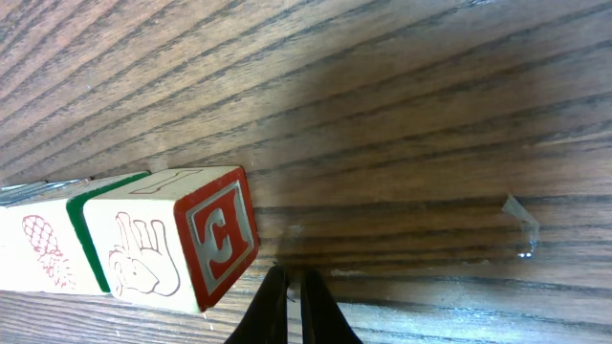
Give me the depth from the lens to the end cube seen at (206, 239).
About 3.0 inches

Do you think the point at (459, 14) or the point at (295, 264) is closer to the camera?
The point at (459, 14)

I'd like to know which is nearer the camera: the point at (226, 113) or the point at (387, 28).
The point at (387, 28)

